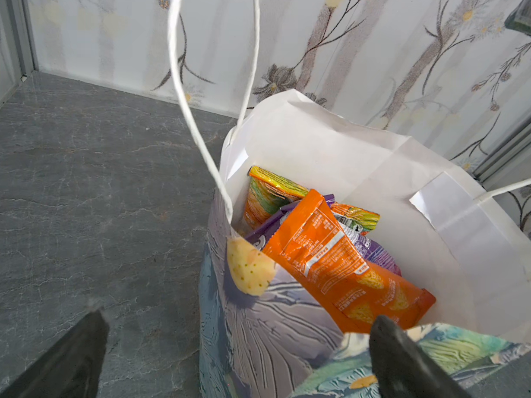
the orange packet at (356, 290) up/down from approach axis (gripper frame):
Down 9.3 centimeters.
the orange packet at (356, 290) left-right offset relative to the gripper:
Right 9.2 centimeters.
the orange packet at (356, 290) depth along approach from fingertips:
9.3 centimeters.
